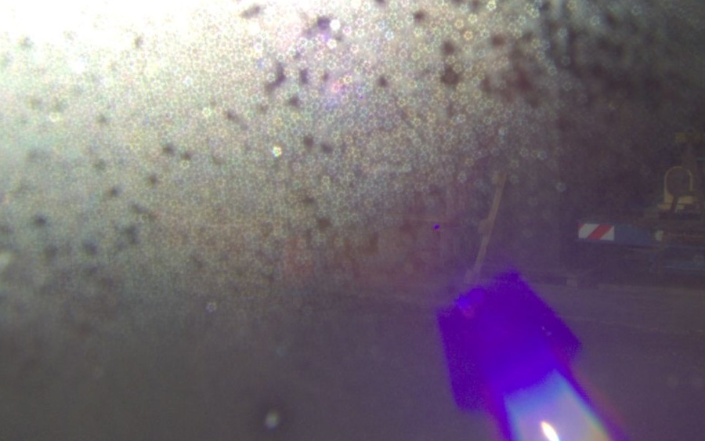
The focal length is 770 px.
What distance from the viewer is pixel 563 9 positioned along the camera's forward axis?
55.9 feet

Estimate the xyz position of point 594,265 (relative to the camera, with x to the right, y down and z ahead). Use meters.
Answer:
(2.65, 0.48, 8.38)

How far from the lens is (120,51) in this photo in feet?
83.8

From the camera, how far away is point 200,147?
2181cm

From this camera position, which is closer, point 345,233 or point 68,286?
point 68,286

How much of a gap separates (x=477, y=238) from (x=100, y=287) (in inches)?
169

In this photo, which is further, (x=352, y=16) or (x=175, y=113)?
(x=175, y=113)

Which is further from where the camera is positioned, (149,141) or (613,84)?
(149,141)

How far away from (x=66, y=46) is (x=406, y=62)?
11.3 meters

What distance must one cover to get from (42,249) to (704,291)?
8379 mm

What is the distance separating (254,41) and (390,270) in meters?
15.3

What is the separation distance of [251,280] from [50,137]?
536 centimetres

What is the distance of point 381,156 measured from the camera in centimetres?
924

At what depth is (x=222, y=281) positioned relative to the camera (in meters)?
8.59

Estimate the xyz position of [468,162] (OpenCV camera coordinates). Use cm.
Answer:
(142, -68, 932)

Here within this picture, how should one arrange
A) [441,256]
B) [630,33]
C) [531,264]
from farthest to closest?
[630,33], [441,256], [531,264]

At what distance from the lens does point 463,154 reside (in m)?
9.26

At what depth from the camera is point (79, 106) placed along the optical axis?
18.5 meters

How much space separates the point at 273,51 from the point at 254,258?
1421 cm

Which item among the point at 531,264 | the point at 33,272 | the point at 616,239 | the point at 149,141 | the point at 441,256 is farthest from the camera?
the point at 149,141

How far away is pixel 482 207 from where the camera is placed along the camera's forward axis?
924 cm

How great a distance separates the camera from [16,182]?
11.8 meters

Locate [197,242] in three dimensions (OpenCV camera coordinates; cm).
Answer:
(-206, 26, 1053)
